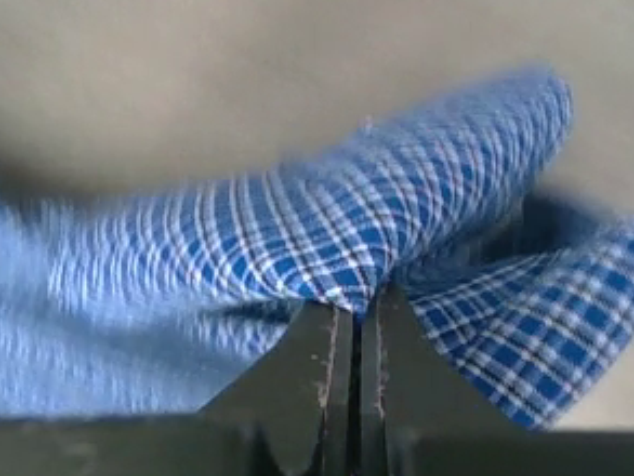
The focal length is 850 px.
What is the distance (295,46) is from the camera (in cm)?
42.0

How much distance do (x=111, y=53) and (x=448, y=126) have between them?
0.978ft

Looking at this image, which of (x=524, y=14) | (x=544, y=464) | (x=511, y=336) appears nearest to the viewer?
(x=544, y=464)

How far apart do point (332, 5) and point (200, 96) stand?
80 millimetres

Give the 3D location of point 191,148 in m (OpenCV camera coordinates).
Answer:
(-0.062, -0.045, 0.425)

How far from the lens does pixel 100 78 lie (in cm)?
43.5

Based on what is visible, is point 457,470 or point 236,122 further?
point 236,122

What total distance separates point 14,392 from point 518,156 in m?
0.303

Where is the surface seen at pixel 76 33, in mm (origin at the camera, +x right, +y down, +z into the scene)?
(-123, -105, 438)

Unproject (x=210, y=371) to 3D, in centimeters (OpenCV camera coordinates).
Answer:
(-4.5, 5.6, 36.7)

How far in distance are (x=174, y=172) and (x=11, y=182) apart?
0.085 metres

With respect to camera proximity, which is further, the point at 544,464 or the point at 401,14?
the point at 401,14

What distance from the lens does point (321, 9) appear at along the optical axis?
0.419 meters

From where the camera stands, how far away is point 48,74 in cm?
43.9

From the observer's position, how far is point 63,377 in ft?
1.299

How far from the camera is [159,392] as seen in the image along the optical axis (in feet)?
1.237

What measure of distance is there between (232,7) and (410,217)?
0.298 meters

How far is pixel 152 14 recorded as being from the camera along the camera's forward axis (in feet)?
1.419

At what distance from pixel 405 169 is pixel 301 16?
0.902 feet

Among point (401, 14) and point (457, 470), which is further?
point (401, 14)

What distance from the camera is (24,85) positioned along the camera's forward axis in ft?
1.447

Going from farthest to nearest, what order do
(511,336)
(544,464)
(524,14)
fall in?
(524,14)
(511,336)
(544,464)

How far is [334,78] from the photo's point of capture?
416 millimetres
